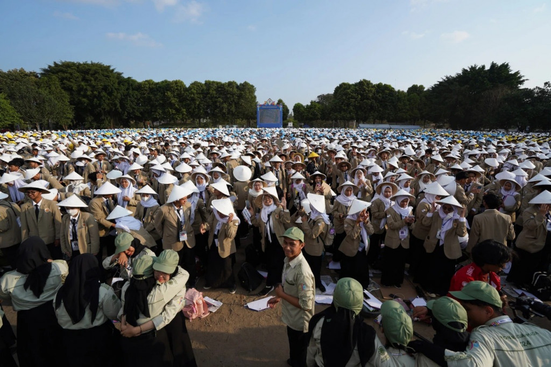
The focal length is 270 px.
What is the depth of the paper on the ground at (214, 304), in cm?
445.5
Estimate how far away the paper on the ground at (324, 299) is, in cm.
448.8
